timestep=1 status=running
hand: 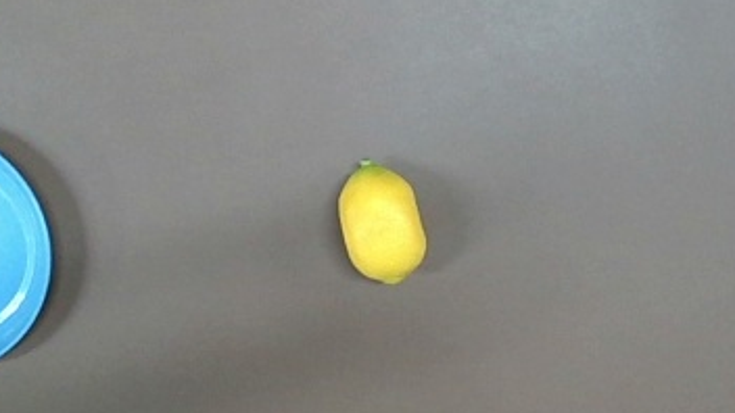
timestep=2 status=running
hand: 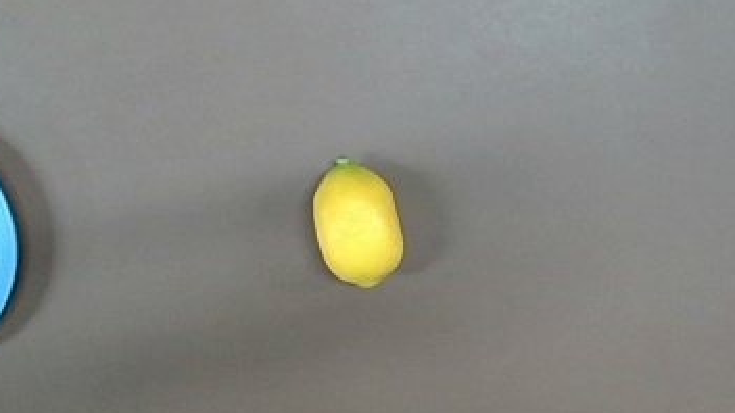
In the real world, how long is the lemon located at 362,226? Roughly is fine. 9 cm
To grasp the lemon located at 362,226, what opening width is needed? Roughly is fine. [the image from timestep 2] 6 cm
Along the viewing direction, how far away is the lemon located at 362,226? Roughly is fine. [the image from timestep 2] 54 cm
